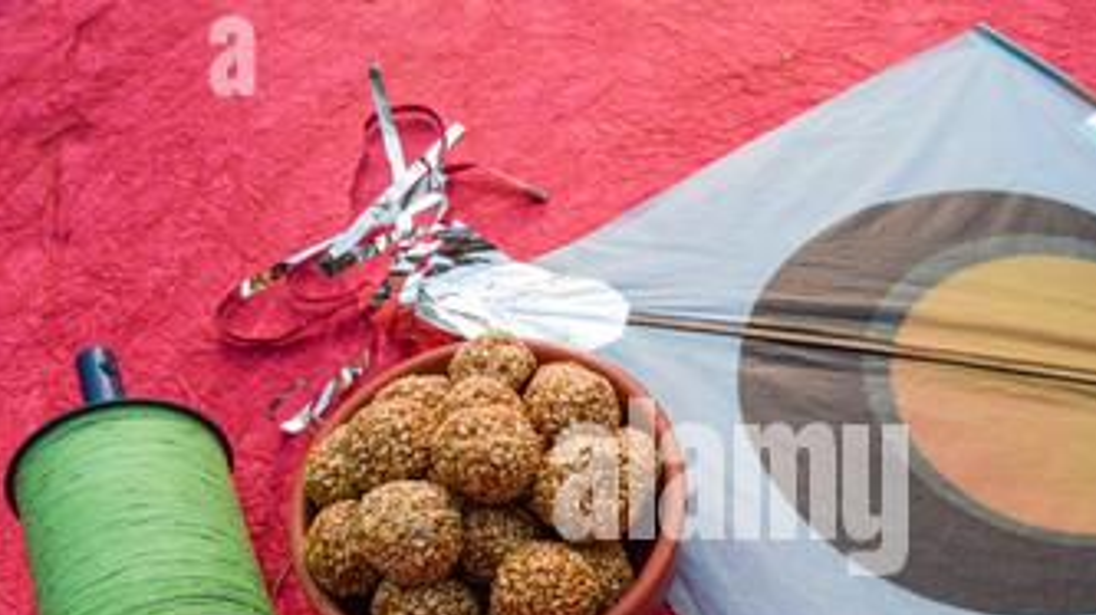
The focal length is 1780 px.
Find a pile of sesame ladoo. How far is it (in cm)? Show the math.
Position in the image: (478, 504)
Opposite edges: (311, 570), (653, 442)
Apparent size = √((653 − 311)² + (570 − 442)²) = 365 px
Real size ≈ 12.5 cm
Distance = focal length × real size ÷ apparent size = 1780 × 12.5 ÷ 365 = 61.0 cm
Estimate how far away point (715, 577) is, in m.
0.691
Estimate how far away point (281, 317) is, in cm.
78.5
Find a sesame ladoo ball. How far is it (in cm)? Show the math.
Position in the image: (597, 485)
Opposite edges: (538, 514), (653, 452)
Apparent size = √((653 − 538)² + (514 − 452)²) = 131 px
Real size ≈ 4.5 cm
Distance = focal length × real size ÷ apparent size = 1780 × 4.5 ÷ 131 = 61.1 cm
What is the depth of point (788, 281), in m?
0.776
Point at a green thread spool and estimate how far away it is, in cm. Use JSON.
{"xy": [146, 600], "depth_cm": 58.9}
